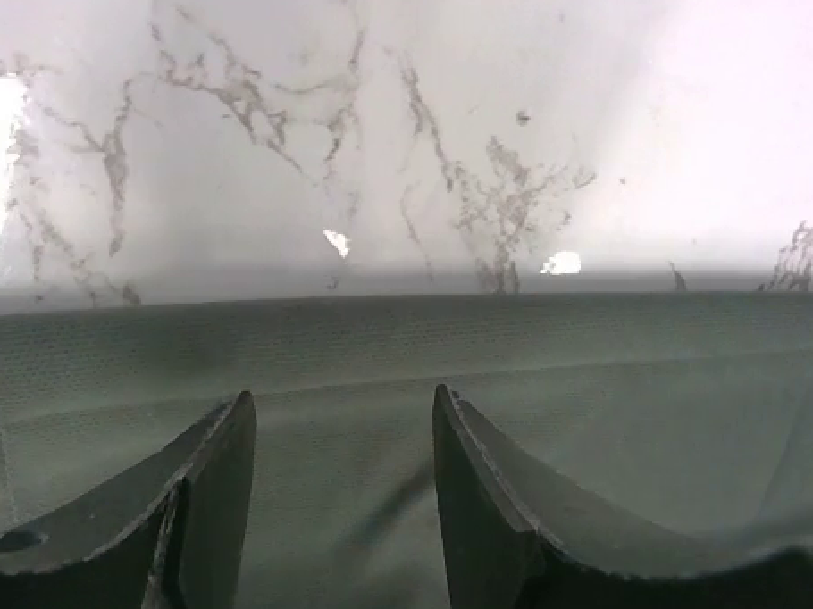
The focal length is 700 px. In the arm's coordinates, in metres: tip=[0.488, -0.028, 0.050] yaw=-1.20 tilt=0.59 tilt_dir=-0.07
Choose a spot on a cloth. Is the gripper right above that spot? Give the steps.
Cloth: pixel (708, 409)
Where the gripper would land: (315, 369)
Error right in the picture ≈ 0.131 m
Error up in the picture ≈ -0.035 m
Picture right, in the arm's axes = (cos(yaw), sin(yaw)) = (cos(-1.20), sin(-1.20)) = (0.362, -0.932)
Picture up, in the arm's axes = (-sin(yaw), cos(yaw)) = (0.932, 0.362)
Move = error right * picture right + error up * picture up = 0.131 * (0.362, -0.932) + (-0.035) * (0.932, 0.362) = (0.015, -0.135) m
Goal = tip + move = (0.488, -0.028) + (0.015, -0.135) = (0.503, -0.163) m
Distance to move = sqrt(0.015^2 + (-0.135)^2) = 0.136 m
Lined up (within 0.02 m)? 0.136 >= 0.02, so no
